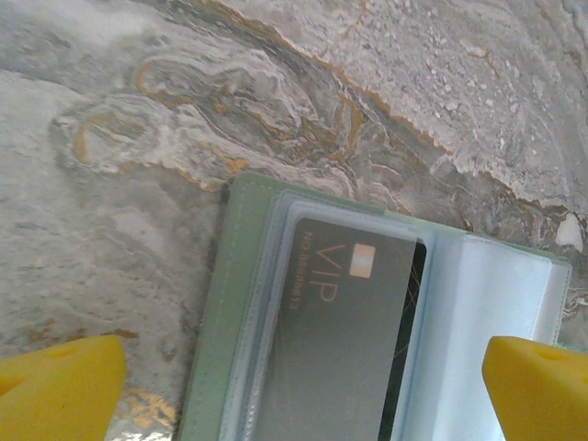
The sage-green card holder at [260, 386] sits 3 cm from the gripper's fingertips.
